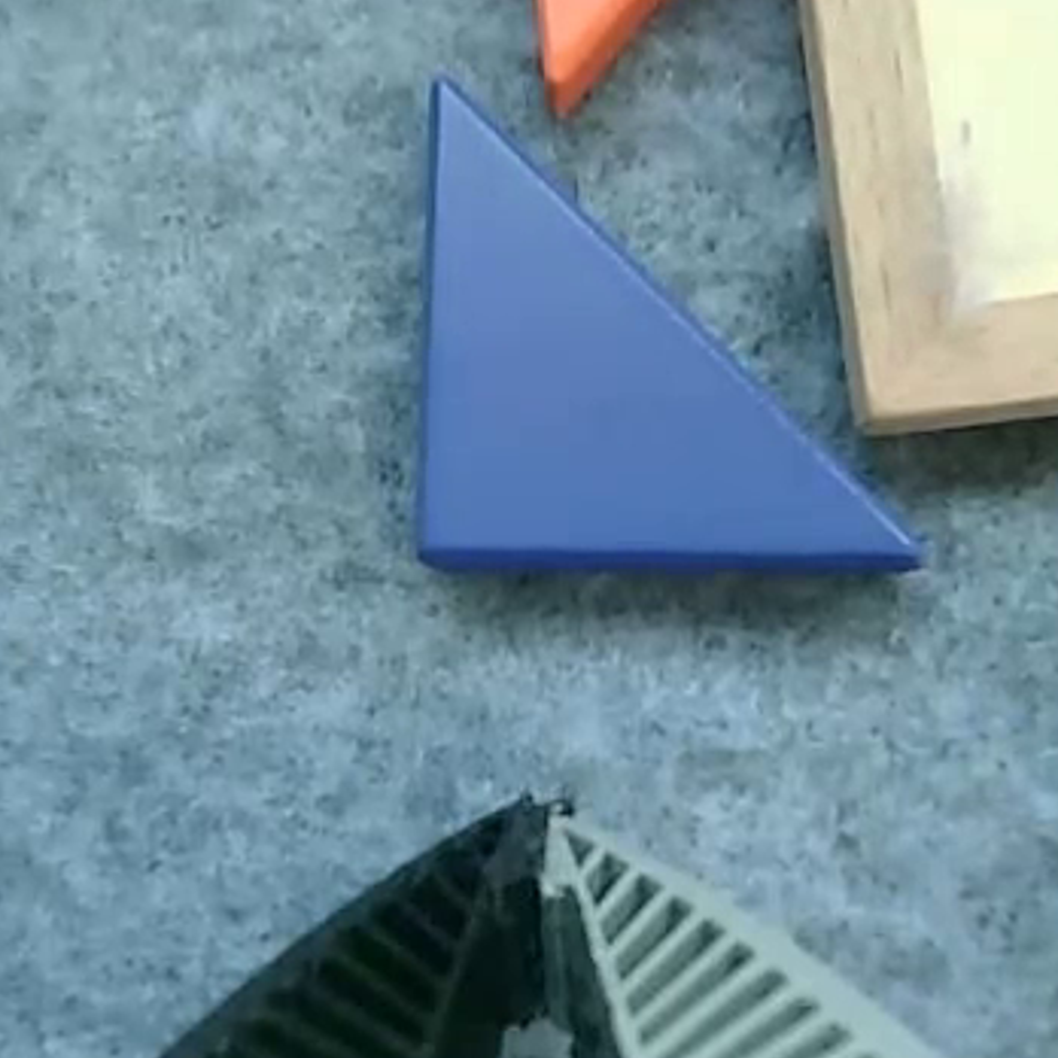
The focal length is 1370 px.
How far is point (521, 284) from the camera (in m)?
0.129
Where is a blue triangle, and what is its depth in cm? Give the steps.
Pixel: (594, 430)
Endpoints: (435, 564), (686, 313)
Apparent span = sqrt((686 - 435)**2 + (564 - 313)**2) = 355 px
Actual span ~ 3.3 cm
Distance from the camera = focal length * actual span / apparent span = 1370 * 3.3 / 355 = 12.7 cm
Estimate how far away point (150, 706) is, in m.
0.136
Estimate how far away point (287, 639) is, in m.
0.136
